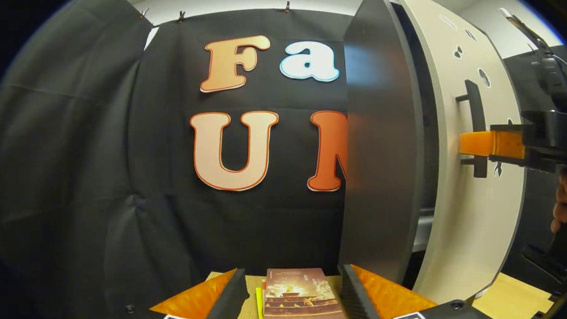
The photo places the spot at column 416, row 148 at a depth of 27 cm.
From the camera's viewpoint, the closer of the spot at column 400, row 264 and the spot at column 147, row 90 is the spot at column 400, row 264.
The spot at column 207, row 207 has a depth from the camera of 73 cm.
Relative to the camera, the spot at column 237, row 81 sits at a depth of 76 cm.
